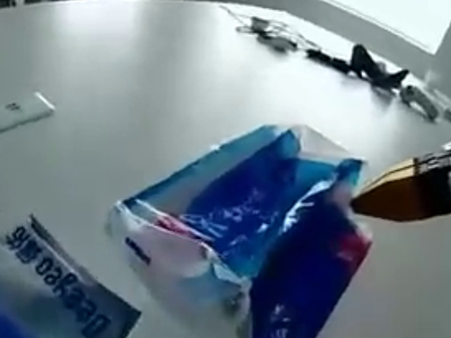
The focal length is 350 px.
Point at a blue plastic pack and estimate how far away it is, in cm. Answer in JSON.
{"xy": [243, 241], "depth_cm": 14.5}
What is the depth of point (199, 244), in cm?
14.1
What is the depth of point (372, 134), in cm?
54.4
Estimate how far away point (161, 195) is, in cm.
15.7
